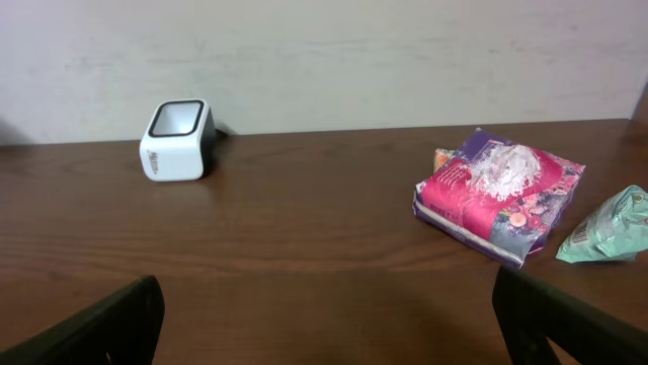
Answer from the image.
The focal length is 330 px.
Input: Given pixel x=532, y=315 and pixel x=24, y=69, return the one closer to the camera.
1. pixel x=24, y=69
2. pixel x=532, y=315
Output: 2
Input: Judging from the image, how far is pixel x=39, y=99 from pixel x=389, y=278?
1. 68 centimeters
2. 137 centimeters
Output: 1
Input: How distant is pixel x=532, y=315 from pixel x=51, y=237?
1. 225 centimeters
2. 49 centimeters
3. 486 centimeters
4. 105 centimeters
Output: 2
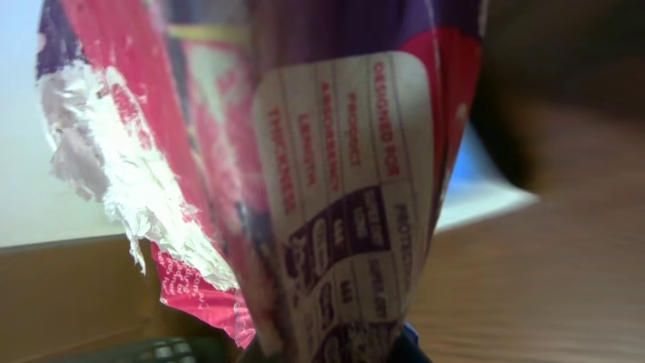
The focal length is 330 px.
Input: Given pixel x=48, y=286 and pixel x=561, y=41, return the one closer to the camera.
1. pixel x=561, y=41
2. pixel x=48, y=286
Output: 1
Input: Judging from the image, how far is pixel x=593, y=190 from pixel x=511, y=53?
1. 8 centimeters
2. 12 centimeters
Output: 1
Input: How distant is pixel x=582, y=303 from pixel x=48, y=286?
1. 79 centimeters
2. 161 centimeters
Output: 1
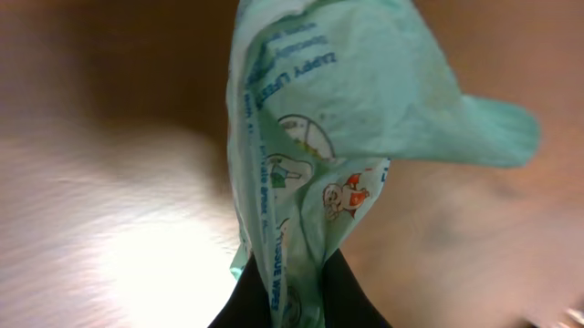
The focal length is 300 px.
Input: Given pixel x=189, y=203 and pixel x=386, y=302, return the one closer to the camera.
1. pixel x=386, y=302
2. pixel x=189, y=203
Output: 2
Input: Judging from the image, how far is pixel x=338, y=302 from pixel x=148, y=202?
1. 22 centimeters
2. 11 centimeters
3. 6 centimeters
Output: 2
Input: How distant is pixel x=189, y=203 from pixel x=123, y=22?
1. 9 centimeters
2. 14 centimeters
Output: 1
